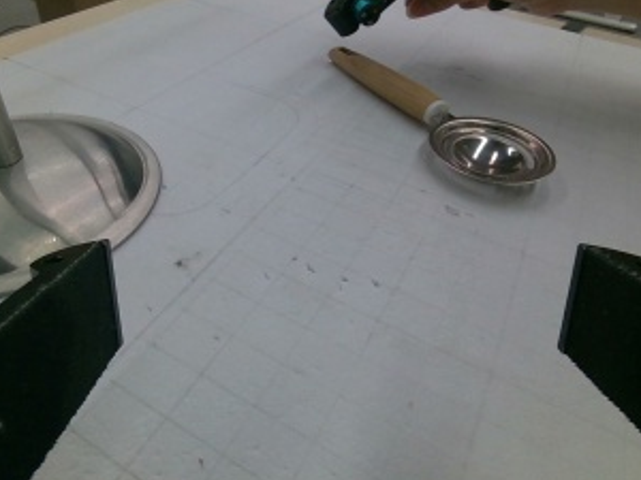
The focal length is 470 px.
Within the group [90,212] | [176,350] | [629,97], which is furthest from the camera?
[629,97]

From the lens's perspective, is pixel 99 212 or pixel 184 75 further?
pixel 184 75

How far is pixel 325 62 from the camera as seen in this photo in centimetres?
38.7

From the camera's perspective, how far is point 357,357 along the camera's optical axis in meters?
0.182

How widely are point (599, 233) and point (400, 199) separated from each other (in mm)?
108

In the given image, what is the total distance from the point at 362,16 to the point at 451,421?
10.75 inches

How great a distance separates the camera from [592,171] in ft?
1.002

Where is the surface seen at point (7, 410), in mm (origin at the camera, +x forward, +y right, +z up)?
(58, -41, -22)

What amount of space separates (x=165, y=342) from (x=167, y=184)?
0.102 metres

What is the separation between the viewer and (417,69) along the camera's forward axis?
0.396m

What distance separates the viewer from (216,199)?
241 mm

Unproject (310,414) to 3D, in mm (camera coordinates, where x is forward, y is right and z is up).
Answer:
(162, -4, -61)

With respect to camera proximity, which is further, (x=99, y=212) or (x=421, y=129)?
(x=421, y=129)

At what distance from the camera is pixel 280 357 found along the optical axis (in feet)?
0.583

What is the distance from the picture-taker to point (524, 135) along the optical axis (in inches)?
11.80

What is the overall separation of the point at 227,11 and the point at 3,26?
6.715 feet

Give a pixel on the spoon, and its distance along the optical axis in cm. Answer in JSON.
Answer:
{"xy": [447, 116], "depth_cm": 31.9}

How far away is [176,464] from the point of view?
5.70 inches
